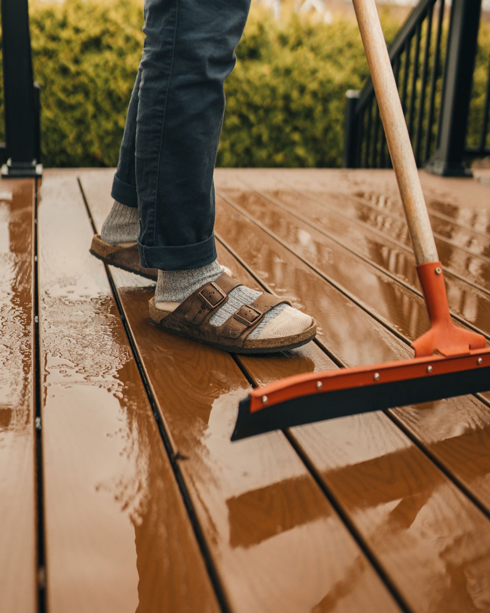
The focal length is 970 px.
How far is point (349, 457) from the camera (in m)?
1.275
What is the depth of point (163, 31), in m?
1.419
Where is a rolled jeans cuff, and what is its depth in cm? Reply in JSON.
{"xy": [178, 255], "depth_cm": 152.9}
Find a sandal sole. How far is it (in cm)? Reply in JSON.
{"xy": [257, 342], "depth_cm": 152.0}
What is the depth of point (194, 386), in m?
1.424
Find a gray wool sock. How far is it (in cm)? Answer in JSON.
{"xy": [207, 274], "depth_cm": 157.8}
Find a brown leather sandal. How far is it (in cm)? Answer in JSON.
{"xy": [232, 327], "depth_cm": 153.1}
